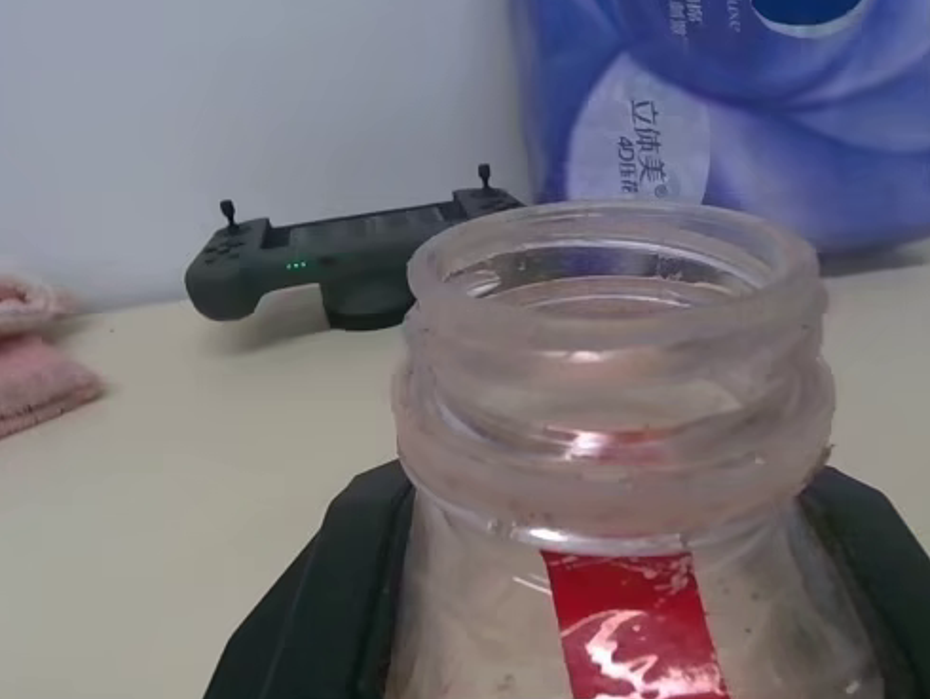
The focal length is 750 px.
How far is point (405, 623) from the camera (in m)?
0.066
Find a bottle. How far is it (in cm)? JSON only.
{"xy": [634, 675], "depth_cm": 6.2}
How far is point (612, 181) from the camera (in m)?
0.410
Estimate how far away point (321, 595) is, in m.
0.066
